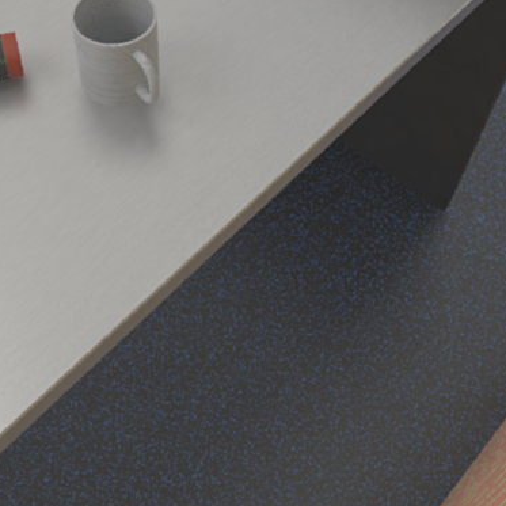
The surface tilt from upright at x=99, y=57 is 0°.
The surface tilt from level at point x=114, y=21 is 90°.
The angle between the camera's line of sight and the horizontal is 59°.
